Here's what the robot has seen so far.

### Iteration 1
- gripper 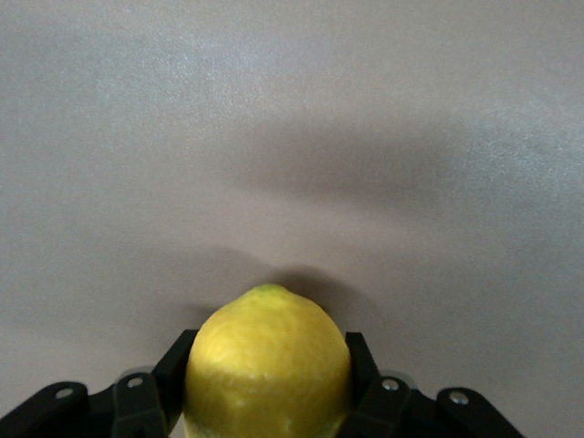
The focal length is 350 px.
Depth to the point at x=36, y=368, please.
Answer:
0.17 m
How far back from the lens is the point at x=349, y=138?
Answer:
0.13 m

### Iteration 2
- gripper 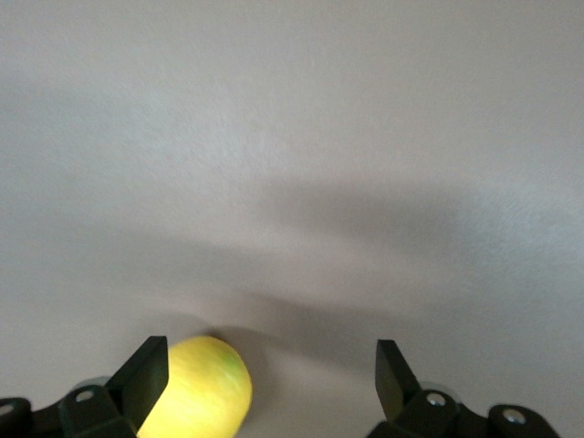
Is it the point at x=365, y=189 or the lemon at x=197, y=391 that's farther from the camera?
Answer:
the point at x=365, y=189
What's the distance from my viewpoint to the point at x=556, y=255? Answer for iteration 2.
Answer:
0.20 m
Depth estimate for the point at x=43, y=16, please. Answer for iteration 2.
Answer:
0.20 m
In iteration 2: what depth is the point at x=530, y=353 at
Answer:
0.21 m
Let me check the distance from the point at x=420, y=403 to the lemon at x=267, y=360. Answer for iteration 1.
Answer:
0.05 m
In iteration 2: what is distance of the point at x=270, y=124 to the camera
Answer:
0.20 m
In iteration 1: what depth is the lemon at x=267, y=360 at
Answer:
0.11 m
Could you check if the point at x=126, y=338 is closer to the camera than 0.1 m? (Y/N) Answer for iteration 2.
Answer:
N
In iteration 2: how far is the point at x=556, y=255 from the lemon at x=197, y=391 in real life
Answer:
0.21 m
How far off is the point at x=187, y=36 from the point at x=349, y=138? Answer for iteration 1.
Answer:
0.07 m
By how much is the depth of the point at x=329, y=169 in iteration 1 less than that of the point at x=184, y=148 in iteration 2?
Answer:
0.07 m
